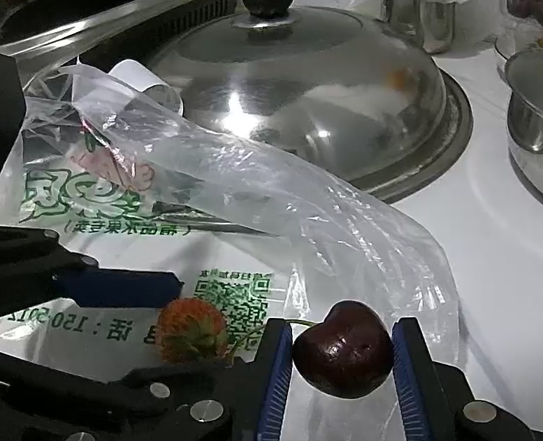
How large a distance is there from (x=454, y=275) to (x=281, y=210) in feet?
0.323

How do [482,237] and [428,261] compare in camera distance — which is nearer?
[428,261]

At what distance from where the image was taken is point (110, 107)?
245mm

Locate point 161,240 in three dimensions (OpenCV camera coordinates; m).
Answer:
(-0.066, 0.012, 0.251)

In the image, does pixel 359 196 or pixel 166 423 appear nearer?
pixel 166 423

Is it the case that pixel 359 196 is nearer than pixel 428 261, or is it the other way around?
pixel 428 261

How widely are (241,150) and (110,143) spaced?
0.104 m

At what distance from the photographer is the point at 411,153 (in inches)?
10.79

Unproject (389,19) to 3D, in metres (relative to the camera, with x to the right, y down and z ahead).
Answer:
(0.120, -0.215, 0.412)

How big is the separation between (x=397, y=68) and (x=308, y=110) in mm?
77

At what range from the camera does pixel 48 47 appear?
1.159 ft

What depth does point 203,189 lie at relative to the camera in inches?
8.34

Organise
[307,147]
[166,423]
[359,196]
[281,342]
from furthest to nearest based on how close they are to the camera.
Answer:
1. [307,147]
2. [359,196]
3. [281,342]
4. [166,423]

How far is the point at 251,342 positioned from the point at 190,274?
0.057m

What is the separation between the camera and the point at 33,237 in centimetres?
17.8

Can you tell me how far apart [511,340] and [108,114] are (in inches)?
9.88

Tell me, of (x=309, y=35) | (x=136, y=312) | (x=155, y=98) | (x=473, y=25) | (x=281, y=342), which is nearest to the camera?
(x=281, y=342)

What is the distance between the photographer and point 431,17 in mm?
392

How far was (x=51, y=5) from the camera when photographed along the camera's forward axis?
1.400 ft

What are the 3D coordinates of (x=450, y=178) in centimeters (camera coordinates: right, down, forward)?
(11.5, -2.7, 26.1)

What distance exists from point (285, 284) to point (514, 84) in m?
0.183

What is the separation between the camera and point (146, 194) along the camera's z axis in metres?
0.255

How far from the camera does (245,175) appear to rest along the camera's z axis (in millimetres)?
186
